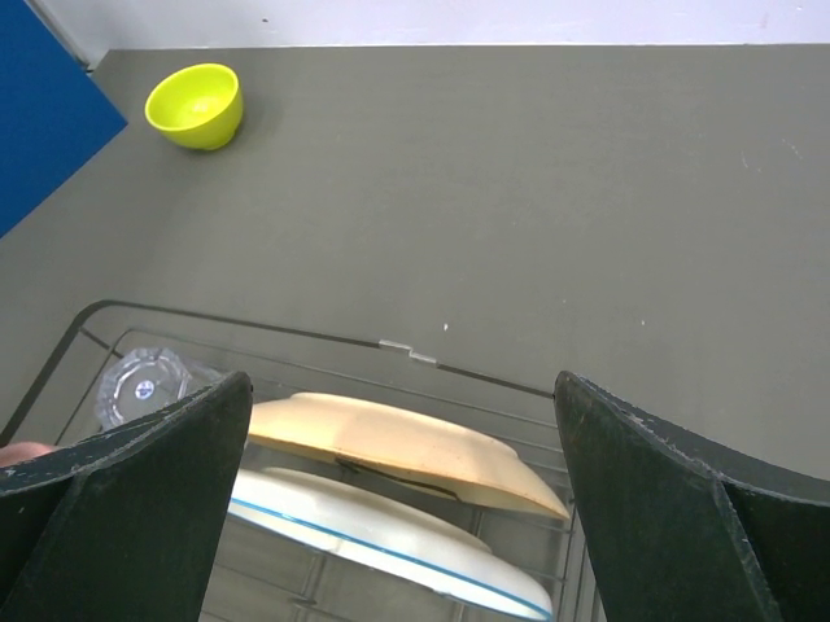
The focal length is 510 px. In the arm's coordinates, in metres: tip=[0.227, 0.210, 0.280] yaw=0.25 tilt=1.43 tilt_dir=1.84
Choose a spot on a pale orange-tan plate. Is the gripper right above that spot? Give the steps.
Pale orange-tan plate: pixel (445, 459)
Going straight down, the gripper lands at: (432, 453)
Error right in the image ≈ 0.006 m
Error up in the image ≈ -0.001 m
Image right, in the arm's axes = (cos(yaw), sin(yaw)) = (cos(0.25), sin(0.25)) = (0.969, 0.247)
Image up, in the arm's axes = (-sin(yaw), cos(yaw)) = (-0.247, 0.969)
Move = error right * image right + error up * image up = 0.006 * (0.969, 0.247) + (-0.001) * (-0.247, 0.969) = (0.006, 0.001) m
Goal = tip + move = (0.227, 0.210) + (0.006, 0.001) = (0.233, 0.211) m
Distance to move = sqrt(0.006^2 + 0.001^2) = 0.006 m
Lined up (within 0.02 m)? 0.006 < 0.02, so yes
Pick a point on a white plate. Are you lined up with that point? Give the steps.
White plate: pixel (365, 528)
Going straight down, the gripper lands at: (432, 453)
Error right in the image ≈ -0.025 m
Error up in the image ≈ -0.029 m
Image right, in the arm's axes = (cos(yaw), sin(yaw)) = (cos(0.25), sin(0.25)) = (0.969, 0.247)
Image up, in the arm's axes = (-sin(yaw), cos(yaw)) = (-0.247, 0.969)
Move = error right * image right + error up * image up = -0.025 * (0.969, 0.247) + (-0.029) * (-0.247, 0.969) = (-0.017, -0.034) m
Goal = tip + move = (0.227, 0.210) + (-0.017, -0.034) = (0.210, 0.176) m
Distance to move = sqrt((-0.017)^2 + (-0.034)^2) = 0.038 m
Lined up (within 0.02 m)? 0.038 >= 0.02, so no
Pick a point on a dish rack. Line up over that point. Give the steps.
Dish rack: pixel (266, 577)
Going straight down, the gripper lands at: (432, 453)
Error right in the image ≈ -0.149 m
Error up in the image ≈ -0.029 m
Image right, in the arm's axes = (cos(yaw), sin(yaw)) = (cos(0.25), sin(0.25)) = (0.969, 0.247)
Image up, in the arm's axes = (-sin(yaw), cos(yaw)) = (-0.247, 0.969)
Move = error right * image right + error up * image up = -0.149 * (0.969, 0.247) + (-0.029) * (-0.247, 0.969) = (-0.137, -0.065) m
Goal = tip + move = (0.227, 0.210) + (-0.137, -0.065) = (0.090, 0.145) m
Distance to move = sqrt((-0.137)^2 + (-0.065)^2) = 0.152 m
Already lined up (within 0.02 m)? 0.152 >= 0.02, so no
